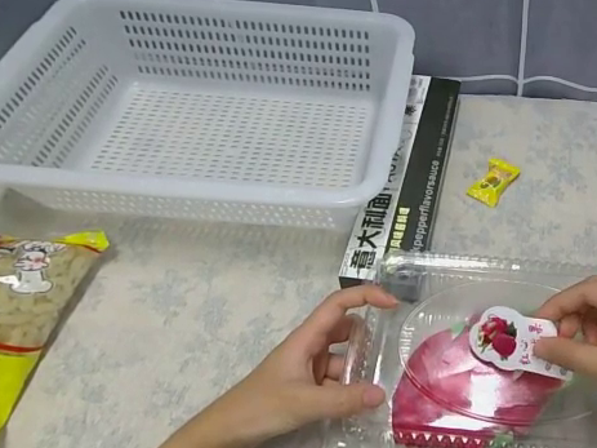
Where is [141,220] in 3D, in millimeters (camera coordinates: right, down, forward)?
(-134, -5, 615)

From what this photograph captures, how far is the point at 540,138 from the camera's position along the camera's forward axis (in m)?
0.606

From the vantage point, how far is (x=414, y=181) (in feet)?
1.814

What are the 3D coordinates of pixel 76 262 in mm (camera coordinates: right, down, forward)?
(-170, 32, 564)

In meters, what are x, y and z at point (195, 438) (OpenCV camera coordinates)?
(-0.057, 0.141, 0.404)

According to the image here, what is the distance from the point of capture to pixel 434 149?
1.875 ft

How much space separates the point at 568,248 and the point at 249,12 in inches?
16.23

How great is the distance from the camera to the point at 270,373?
1.352 feet

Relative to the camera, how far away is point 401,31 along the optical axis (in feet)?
1.908

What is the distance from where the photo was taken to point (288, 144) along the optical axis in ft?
2.120

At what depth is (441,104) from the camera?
606mm

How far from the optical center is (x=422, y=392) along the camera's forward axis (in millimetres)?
394

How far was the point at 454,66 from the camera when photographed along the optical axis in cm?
64.6

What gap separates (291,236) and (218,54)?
0.793 feet
